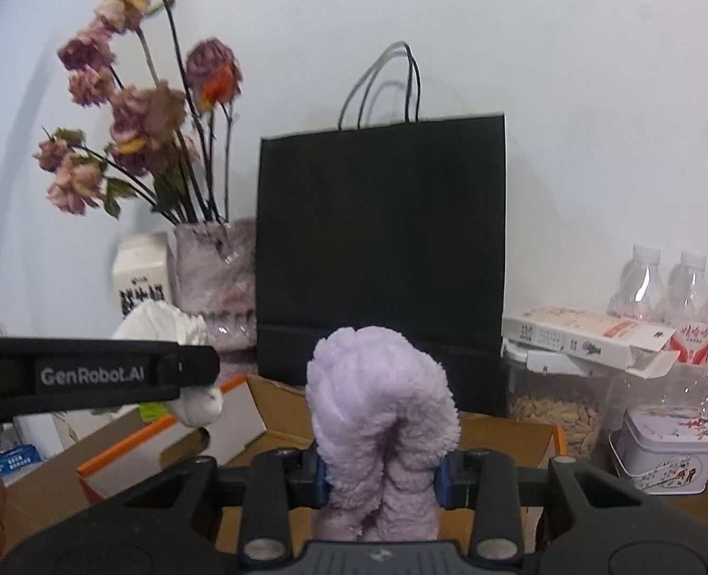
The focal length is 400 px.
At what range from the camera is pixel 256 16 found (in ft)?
1.581

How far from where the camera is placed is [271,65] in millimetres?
486

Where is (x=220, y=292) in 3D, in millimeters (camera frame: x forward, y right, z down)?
(420, -147, 3)

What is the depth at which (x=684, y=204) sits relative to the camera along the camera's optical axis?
323 mm

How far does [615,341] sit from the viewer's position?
26.5 centimetres

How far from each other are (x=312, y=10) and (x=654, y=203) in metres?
0.496

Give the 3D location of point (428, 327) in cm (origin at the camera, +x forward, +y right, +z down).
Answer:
(34.3, 6.5, 3.4)

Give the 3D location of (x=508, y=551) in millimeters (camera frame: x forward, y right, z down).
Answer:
(49, 24, 41)

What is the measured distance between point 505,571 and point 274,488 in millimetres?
50

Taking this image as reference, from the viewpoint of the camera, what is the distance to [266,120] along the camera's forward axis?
1.647 feet

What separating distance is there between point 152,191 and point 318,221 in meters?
0.236

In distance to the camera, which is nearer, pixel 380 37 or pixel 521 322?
pixel 521 322

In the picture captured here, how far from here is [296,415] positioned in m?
0.399

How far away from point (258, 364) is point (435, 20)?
0.463m

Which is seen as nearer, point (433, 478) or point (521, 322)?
point (433, 478)

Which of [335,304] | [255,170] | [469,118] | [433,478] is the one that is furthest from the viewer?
[255,170]

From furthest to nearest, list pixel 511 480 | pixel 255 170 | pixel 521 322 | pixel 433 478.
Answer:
1. pixel 255 170
2. pixel 521 322
3. pixel 433 478
4. pixel 511 480

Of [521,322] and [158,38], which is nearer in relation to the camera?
[521,322]

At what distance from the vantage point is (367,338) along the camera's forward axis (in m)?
0.109

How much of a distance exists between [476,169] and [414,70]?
0.673 feet

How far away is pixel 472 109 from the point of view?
0.404 m

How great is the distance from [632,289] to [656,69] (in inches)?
10.70

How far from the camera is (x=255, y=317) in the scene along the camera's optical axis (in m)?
0.439
